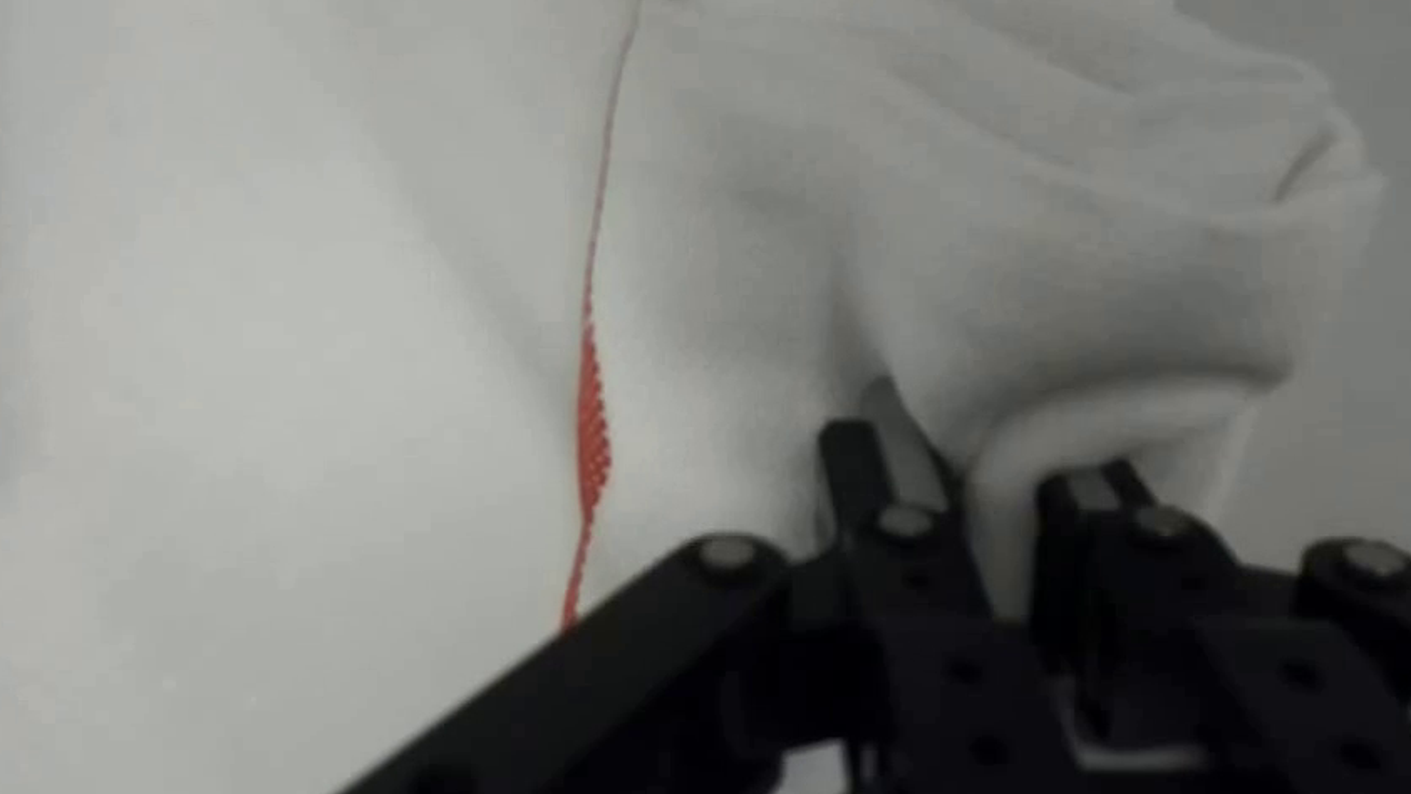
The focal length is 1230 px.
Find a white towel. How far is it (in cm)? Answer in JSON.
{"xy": [982, 190], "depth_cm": 15.0}
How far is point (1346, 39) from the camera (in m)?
0.161
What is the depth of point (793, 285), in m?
0.168
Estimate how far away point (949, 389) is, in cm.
15.2
